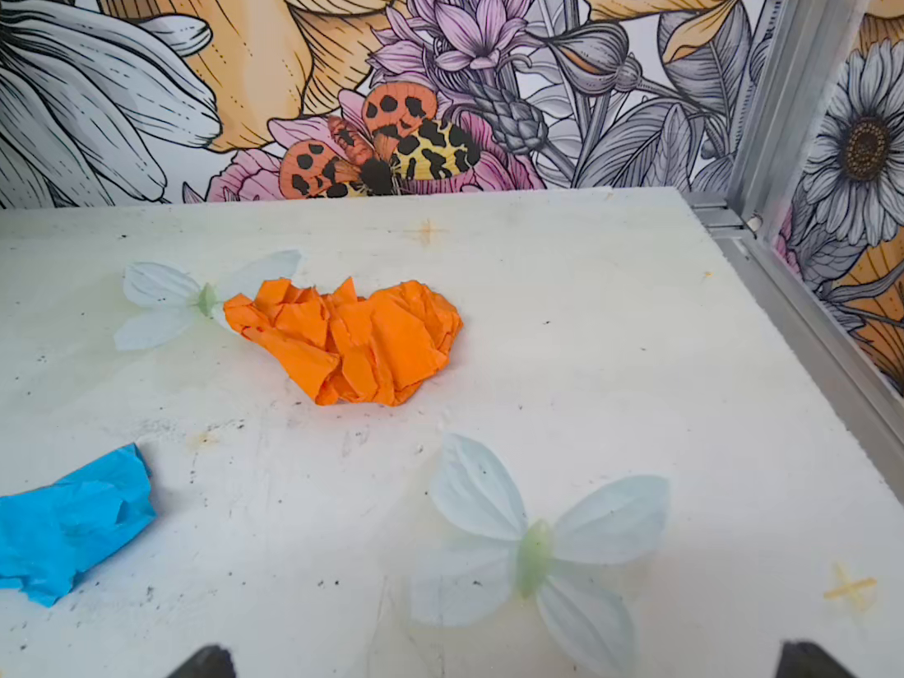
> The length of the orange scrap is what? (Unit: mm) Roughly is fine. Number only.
97
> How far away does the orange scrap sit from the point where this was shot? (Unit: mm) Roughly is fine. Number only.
272
